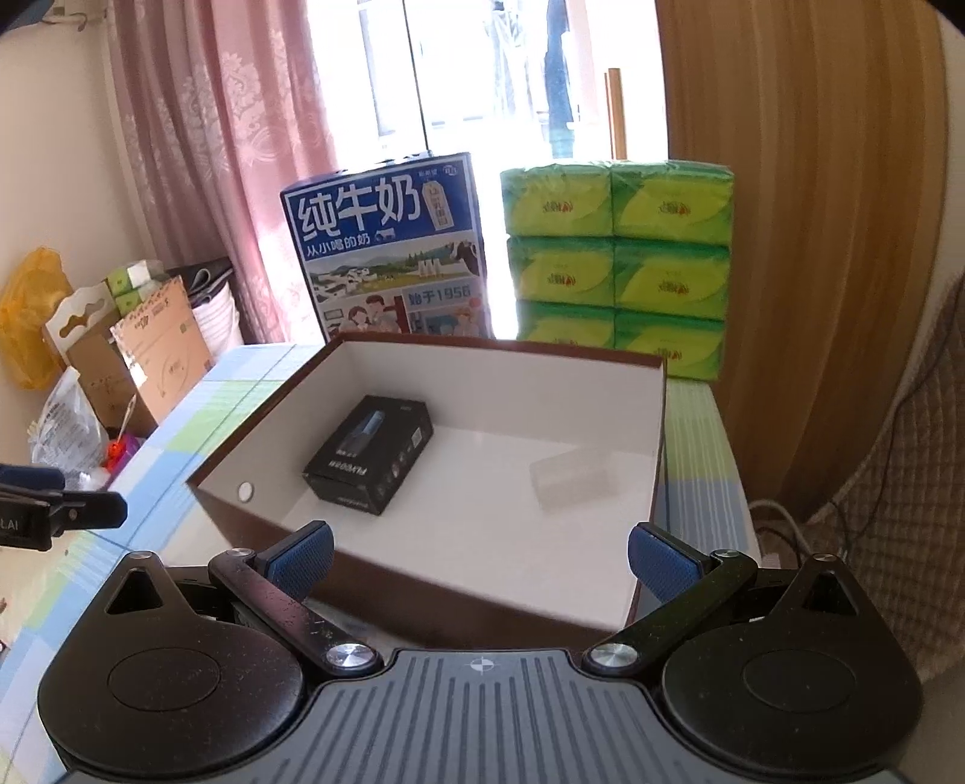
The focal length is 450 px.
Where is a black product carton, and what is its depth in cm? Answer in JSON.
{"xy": [370, 454], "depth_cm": 41.8}
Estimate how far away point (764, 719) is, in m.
0.038
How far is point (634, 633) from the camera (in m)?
0.062
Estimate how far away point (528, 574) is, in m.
0.345
